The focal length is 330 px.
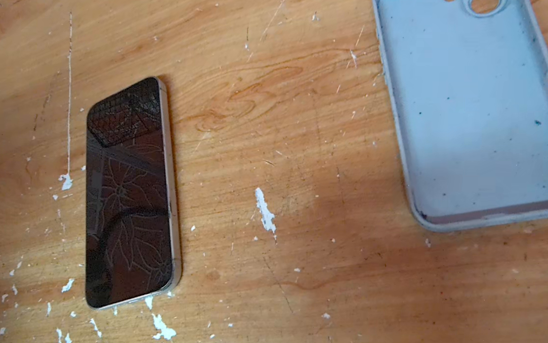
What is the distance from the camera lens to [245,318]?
18.2 centimetres

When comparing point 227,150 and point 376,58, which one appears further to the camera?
point 227,150

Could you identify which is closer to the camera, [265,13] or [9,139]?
[265,13]

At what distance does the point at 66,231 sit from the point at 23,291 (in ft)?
0.170

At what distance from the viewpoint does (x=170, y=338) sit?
0.644 ft

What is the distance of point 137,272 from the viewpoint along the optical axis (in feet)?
0.692

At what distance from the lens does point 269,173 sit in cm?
20.6

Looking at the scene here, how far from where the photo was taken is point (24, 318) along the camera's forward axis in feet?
0.807

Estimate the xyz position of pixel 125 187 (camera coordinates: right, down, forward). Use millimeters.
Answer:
(-102, 11, 237)

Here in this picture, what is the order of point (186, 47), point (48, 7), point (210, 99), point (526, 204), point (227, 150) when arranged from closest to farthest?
1. point (526, 204)
2. point (227, 150)
3. point (210, 99)
4. point (186, 47)
5. point (48, 7)

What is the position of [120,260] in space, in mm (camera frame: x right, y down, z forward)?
(-99, 55, 219)

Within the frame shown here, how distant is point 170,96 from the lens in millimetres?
260

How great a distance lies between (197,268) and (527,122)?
0.635ft

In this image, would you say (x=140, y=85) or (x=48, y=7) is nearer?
(x=140, y=85)

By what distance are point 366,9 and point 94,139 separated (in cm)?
21.4

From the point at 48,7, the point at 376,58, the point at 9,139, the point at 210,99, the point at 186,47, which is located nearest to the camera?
the point at 376,58

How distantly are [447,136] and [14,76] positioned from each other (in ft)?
1.299

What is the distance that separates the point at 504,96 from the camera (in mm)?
164

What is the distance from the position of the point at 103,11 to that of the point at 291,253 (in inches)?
11.17

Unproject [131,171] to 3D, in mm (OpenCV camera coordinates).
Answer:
(-98, 1, 239)

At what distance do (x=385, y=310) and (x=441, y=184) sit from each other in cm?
6.5

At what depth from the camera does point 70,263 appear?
0.808ft

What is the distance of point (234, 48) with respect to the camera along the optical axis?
0.820 feet
